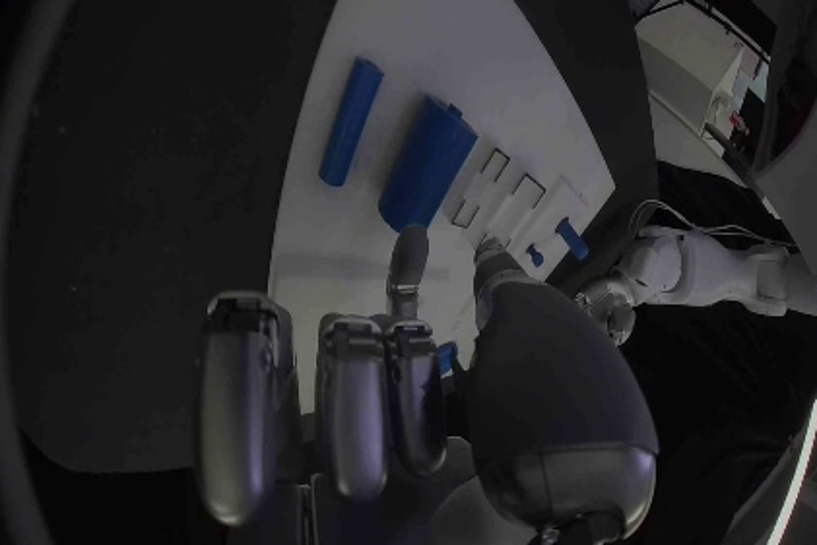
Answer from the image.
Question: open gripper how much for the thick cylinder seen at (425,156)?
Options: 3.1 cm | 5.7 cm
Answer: 3.1 cm

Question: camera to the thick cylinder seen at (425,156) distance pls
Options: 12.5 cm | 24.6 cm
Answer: 12.5 cm

